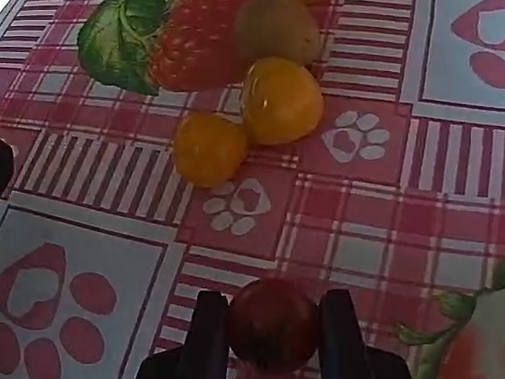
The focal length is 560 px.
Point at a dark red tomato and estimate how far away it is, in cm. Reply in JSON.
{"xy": [274, 327], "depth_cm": 11.4}
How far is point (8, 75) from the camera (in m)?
0.21
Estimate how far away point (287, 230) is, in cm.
15.1
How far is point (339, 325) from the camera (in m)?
0.10
